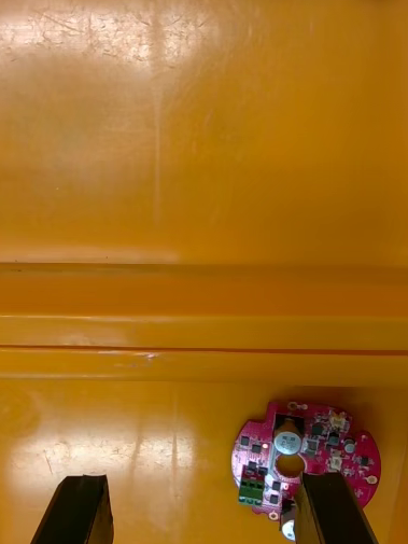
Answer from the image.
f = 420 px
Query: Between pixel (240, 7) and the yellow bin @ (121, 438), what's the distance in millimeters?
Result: 250 mm
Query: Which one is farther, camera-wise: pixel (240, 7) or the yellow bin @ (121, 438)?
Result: the yellow bin @ (121, 438)
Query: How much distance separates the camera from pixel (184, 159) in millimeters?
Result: 221 mm
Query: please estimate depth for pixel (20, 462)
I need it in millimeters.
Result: 273 mm
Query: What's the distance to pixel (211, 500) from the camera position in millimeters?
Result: 277 mm
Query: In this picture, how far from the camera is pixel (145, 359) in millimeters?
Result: 181 mm
